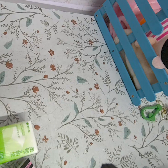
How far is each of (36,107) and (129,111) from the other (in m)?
0.264

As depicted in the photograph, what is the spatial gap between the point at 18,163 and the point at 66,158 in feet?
0.323

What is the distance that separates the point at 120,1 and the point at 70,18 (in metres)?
0.139

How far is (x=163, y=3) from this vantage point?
1.338 ft

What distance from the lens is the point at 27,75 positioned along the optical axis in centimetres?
31.9

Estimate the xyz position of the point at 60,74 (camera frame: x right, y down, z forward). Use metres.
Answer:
(-0.059, -0.022, 0.374)

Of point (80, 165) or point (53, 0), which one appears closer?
point (80, 165)

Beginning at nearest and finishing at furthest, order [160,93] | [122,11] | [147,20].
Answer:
[147,20], [122,11], [160,93]

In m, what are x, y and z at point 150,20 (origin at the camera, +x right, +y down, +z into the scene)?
(0.147, -0.141, 0.431)

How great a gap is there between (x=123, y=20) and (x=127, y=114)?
0.248 meters

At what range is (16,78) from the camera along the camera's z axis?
0.299 metres

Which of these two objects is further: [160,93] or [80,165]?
[160,93]

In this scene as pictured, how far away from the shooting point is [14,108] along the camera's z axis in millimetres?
276

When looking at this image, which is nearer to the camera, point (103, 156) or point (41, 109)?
point (41, 109)

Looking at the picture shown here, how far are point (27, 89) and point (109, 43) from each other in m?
0.310

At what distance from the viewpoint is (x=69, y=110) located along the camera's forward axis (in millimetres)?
350

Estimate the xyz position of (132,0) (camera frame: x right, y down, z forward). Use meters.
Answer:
(0.122, -0.214, 0.480)

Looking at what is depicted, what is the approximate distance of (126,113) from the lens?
1.490 feet

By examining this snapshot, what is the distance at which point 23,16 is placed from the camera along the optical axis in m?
0.374

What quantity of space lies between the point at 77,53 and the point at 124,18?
167 mm

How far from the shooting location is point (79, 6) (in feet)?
1.807

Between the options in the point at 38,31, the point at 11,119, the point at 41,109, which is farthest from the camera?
the point at 38,31

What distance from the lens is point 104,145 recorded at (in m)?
0.371
